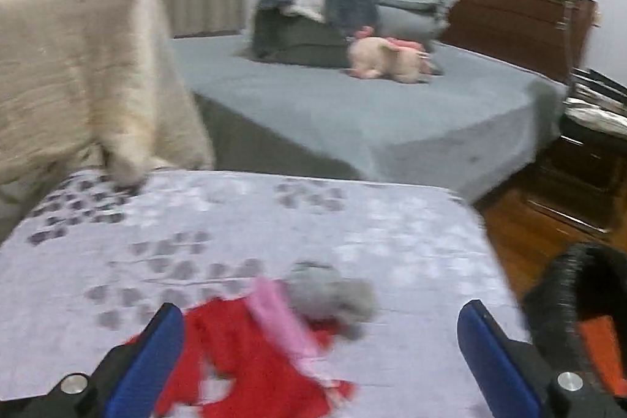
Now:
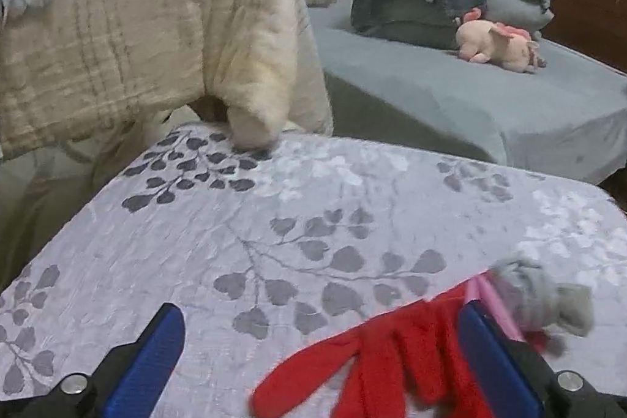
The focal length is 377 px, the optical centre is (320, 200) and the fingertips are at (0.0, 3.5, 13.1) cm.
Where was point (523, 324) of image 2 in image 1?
[307, 314]
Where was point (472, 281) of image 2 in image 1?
[258, 281]
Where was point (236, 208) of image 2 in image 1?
[107, 237]
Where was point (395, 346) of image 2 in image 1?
[198, 332]
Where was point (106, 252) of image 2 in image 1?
[17, 277]
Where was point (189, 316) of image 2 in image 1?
[70, 317]
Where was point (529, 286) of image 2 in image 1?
[305, 282]
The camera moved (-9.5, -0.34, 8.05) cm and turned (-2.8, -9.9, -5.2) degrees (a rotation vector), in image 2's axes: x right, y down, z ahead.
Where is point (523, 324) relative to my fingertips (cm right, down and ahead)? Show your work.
Match in image 1: (307, 314)
Lens distortion: too large to triangulate
Estimated depth: about 20.0 cm
Right of the camera: about 12.6 cm
Down from the camera: about 7.7 cm
From the fingertips = (right, down, depth) - fingertips = (12.6, 7.7, 20.0) - (0.0, 3.5, 13.1) = (12.6, 4.2, 6.9) cm
Would closing now pinch that exact spot? no
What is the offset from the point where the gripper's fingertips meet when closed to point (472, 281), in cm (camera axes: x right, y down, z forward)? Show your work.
Match in image 1: (258, 281)
Lens distortion: too large to triangulate
Estimated depth: about 21.2 cm
Right of the camera: about 9.2 cm
Down from the camera: about 4.9 cm
From the fingertips = (right, down, depth) - fingertips = (9.2, 4.9, 21.2) - (0.0, 3.5, 13.1) = (9.2, 1.4, 8.1) cm
Would closing now pinch that exact spot? no
